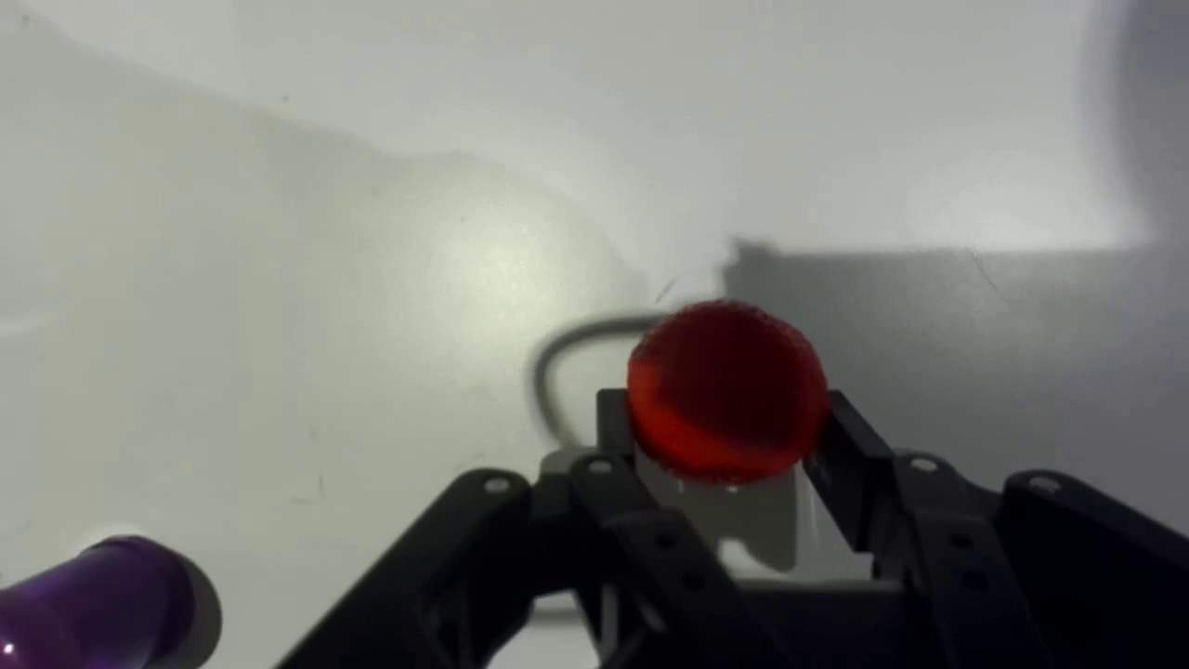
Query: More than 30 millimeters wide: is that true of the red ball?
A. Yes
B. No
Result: A. Yes
